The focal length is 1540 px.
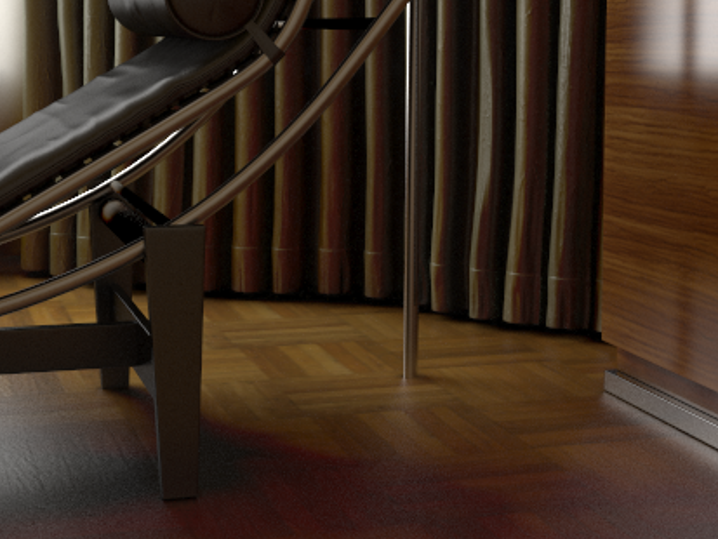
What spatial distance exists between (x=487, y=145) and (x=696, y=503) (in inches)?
46.8

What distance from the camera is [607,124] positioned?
244 centimetres

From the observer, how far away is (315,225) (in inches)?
132

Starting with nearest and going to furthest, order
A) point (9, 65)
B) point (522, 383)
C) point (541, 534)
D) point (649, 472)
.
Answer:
point (541, 534)
point (649, 472)
point (522, 383)
point (9, 65)

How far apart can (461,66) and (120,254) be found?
1.30 metres

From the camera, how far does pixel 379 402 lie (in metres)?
2.46

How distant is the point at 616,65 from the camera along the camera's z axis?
2399mm

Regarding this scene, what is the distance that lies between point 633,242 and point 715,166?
286 millimetres

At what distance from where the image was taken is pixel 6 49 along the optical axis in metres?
3.62

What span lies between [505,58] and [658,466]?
111 cm

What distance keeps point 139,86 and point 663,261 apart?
2.68 ft

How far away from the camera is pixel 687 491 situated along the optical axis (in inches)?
78.6

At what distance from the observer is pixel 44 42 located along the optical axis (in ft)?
11.6

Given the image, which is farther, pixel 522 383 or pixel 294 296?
pixel 294 296

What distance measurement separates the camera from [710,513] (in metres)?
1.90

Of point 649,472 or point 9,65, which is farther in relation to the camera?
point 9,65

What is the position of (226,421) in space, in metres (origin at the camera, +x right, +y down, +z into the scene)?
(-0.19, 0.22, 2.34)

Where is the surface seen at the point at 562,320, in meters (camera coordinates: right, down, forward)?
(0.39, 0.10, 2.92)

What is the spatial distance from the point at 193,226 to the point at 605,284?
0.83 m

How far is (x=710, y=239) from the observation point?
2.14m

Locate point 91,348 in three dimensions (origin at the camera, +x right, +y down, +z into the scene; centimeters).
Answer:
(-38, 11, 223)

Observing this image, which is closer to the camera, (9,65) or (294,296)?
(294,296)

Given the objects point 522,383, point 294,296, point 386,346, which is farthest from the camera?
point 294,296
